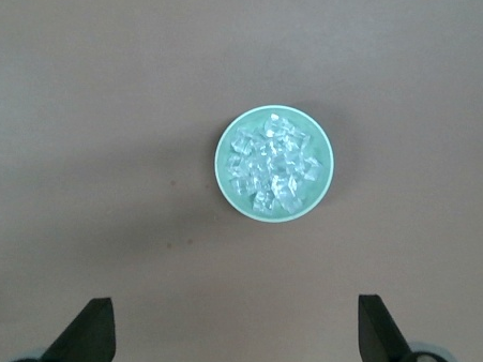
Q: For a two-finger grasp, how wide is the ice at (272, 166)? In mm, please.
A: 100mm
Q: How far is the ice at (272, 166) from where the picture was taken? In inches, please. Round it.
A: 19in
